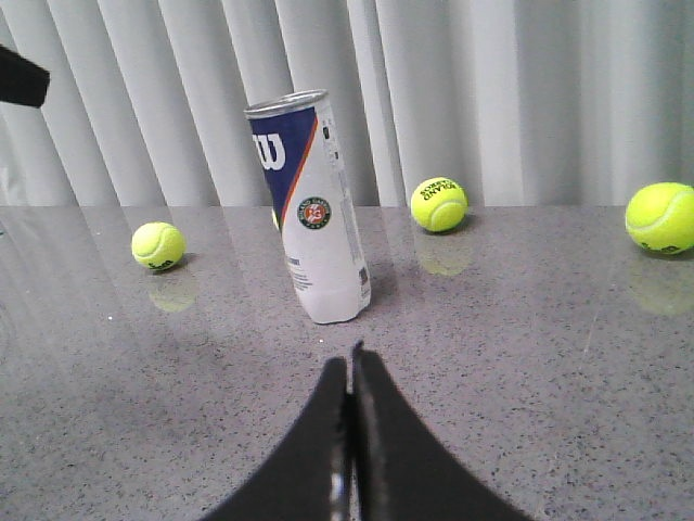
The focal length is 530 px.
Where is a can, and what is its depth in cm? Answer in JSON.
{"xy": [312, 212], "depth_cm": 45.1}
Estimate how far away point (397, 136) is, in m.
0.74
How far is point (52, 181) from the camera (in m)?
1.21
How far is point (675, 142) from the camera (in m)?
0.61
